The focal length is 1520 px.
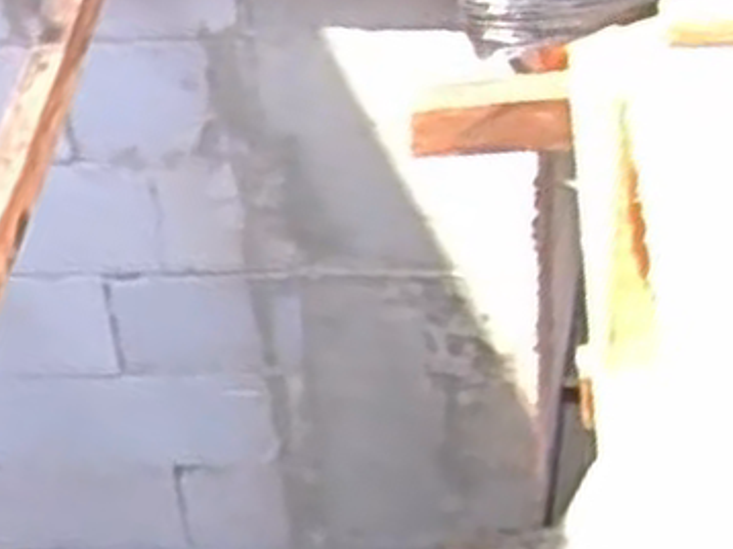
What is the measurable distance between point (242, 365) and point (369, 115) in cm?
49.9

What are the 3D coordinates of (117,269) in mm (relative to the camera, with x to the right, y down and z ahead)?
(-375, -8, 2295)

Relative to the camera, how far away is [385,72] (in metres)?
2.04

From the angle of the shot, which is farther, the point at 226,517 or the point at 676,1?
the point at 226,517

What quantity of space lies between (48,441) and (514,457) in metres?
0.79

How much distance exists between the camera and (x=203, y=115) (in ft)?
7.02

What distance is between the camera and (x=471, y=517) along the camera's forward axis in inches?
100.62

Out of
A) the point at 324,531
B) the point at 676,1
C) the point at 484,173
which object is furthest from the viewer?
the point at 324,531

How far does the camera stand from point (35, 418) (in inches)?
100.60

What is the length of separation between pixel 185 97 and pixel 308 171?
20.5 centimetres

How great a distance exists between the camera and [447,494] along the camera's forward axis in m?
2.56

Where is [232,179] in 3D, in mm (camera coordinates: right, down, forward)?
(-195, -138, 2200)

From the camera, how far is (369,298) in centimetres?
227.5

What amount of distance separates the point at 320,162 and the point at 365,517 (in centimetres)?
74.5

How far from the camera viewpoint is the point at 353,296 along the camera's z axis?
7.475 feet

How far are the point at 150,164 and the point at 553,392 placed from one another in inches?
30.74

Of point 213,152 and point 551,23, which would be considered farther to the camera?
point 213,152

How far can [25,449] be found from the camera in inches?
103.03

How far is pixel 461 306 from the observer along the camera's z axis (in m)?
2.26

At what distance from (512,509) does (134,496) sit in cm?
70.5

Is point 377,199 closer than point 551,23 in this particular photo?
No

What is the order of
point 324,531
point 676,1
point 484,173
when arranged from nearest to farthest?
point 676,1
point 484,173
point 324,531

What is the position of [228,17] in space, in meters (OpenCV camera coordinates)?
(-0.185, -0.344, 2.022)
